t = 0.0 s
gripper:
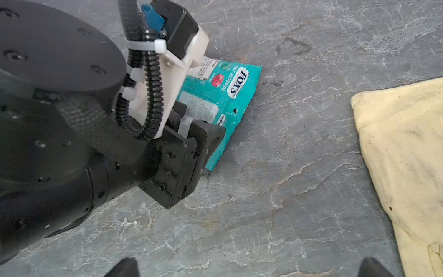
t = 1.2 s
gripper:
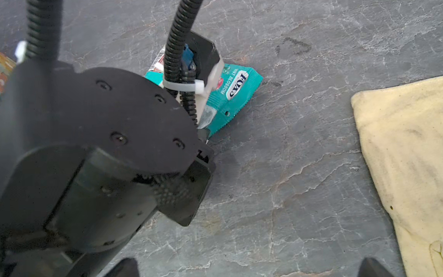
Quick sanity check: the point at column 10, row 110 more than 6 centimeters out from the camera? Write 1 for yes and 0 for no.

1

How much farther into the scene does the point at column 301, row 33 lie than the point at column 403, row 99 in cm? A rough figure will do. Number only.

8

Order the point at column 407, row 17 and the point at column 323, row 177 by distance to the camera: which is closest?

point at column 323, row 177

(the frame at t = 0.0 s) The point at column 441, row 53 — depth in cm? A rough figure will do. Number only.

30

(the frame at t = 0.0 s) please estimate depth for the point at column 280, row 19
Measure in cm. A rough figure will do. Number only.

38

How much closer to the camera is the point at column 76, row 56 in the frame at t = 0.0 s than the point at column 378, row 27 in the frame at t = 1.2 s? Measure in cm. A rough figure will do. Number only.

21

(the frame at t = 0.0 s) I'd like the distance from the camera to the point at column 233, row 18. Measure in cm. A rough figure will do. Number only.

40

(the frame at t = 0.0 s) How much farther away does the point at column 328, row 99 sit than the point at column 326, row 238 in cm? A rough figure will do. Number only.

5

